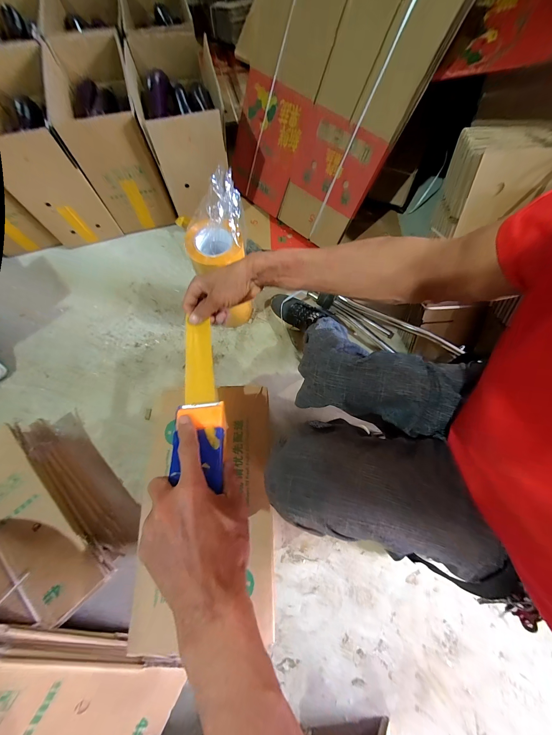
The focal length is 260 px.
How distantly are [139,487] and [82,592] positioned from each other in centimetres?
20.7

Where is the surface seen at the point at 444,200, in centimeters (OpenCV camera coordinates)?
(39.4, -39.1, 60.7)

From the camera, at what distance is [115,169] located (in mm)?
724

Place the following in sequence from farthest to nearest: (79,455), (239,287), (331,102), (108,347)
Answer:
(331,102), (108,347), (79,455), (239,287)

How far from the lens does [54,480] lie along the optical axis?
603 millimetres

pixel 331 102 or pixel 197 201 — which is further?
pixel 331 102

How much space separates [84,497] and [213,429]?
56.6cm

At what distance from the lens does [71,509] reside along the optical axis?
1.898 feet

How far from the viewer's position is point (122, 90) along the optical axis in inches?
30.89

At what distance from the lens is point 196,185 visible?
2.603 ft

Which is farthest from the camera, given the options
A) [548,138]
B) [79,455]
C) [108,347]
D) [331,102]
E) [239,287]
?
[331,102]

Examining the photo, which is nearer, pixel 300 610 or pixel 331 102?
pixel 300 610

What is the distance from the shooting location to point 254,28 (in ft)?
3.049

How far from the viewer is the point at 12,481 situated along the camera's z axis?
550mm

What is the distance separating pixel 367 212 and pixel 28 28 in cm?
123.3

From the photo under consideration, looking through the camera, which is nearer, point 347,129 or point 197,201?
point 347,129

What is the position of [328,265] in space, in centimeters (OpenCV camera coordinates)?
(7.3, -14.3, 36.2)

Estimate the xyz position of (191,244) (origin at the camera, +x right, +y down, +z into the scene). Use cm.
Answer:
(-17.8, -26.0, 54.6)

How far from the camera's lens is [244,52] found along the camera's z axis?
1.035 metres

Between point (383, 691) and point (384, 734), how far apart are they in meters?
0.061

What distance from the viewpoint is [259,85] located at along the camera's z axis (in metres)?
0.789

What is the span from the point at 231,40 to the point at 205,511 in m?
1.788

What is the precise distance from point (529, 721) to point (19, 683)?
104.5 centimetres
